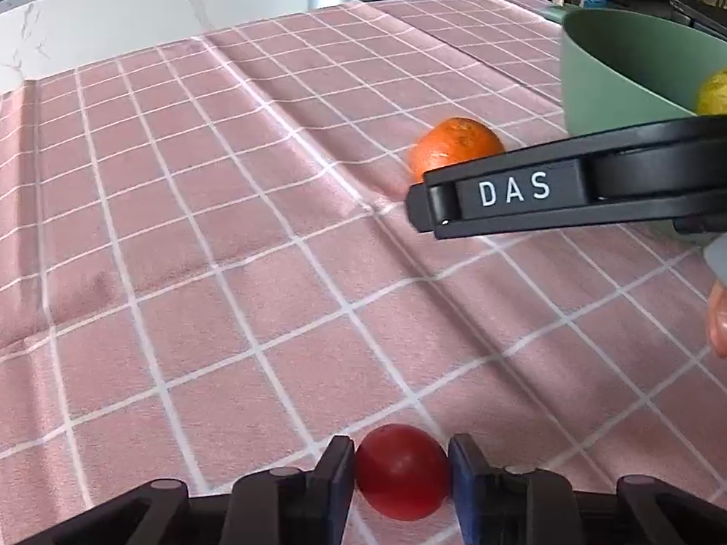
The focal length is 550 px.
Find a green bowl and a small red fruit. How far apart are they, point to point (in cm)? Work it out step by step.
Green bowl: at (594, 79), depth ≈ 22.8 cm
Small red fruit: at (404, 474), depth ≈ 13.5 cm
Gap across the image ≈ 17.6 cm
Depth gap = 22.8 − 13.5 = 9.3 cm
Distance = √(gap across the image² + depth gap²) = √(17.6² + 9.3²) = 19.9 cm
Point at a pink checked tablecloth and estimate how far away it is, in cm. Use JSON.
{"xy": [148, 269], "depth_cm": 22.4}
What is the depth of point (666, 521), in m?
0.08
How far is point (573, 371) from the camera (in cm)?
20.5
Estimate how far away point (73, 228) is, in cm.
24.2
